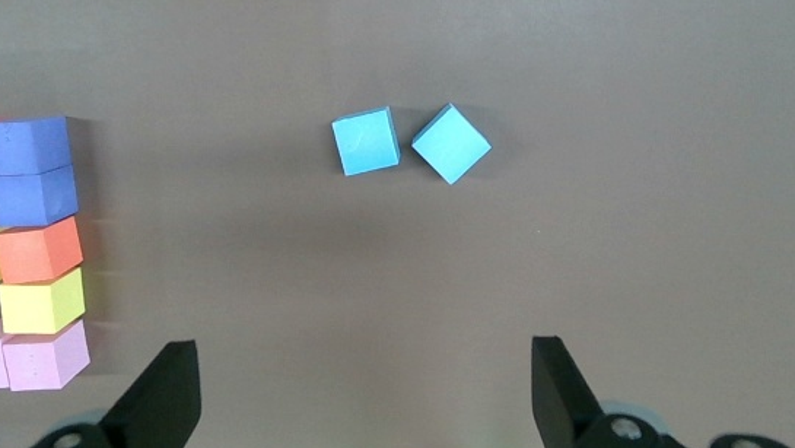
Width of the light blue block at (450, 143) please.
I'd put it at 6.4 centimetres.

I want to know how far the orange block at (31, 253) is from the carried block at (35, 308).
Roughly 6.8 centimetres.

